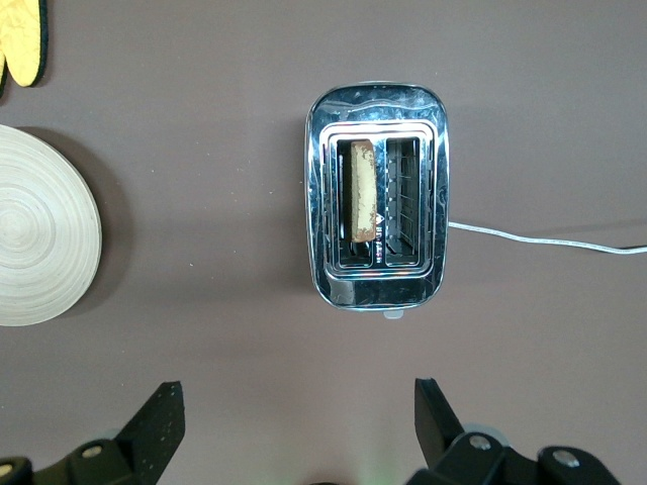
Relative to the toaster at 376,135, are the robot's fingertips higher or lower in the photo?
lower
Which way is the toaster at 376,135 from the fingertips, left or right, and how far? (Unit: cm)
6.6 right
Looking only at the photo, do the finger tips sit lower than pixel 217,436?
no
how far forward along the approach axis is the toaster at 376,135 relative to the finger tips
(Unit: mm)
261
